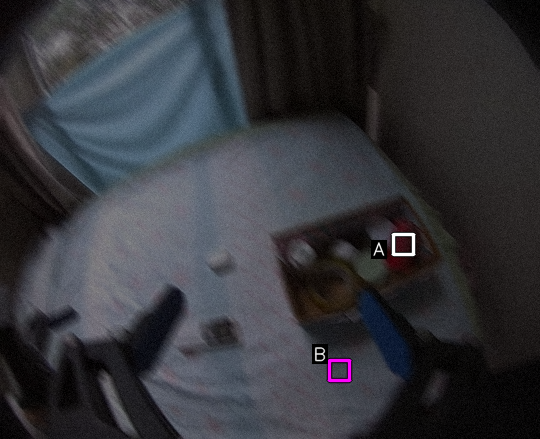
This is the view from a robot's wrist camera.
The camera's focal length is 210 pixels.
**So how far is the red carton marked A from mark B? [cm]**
28.0

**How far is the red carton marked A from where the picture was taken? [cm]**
34.7

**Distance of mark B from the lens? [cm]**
32.8

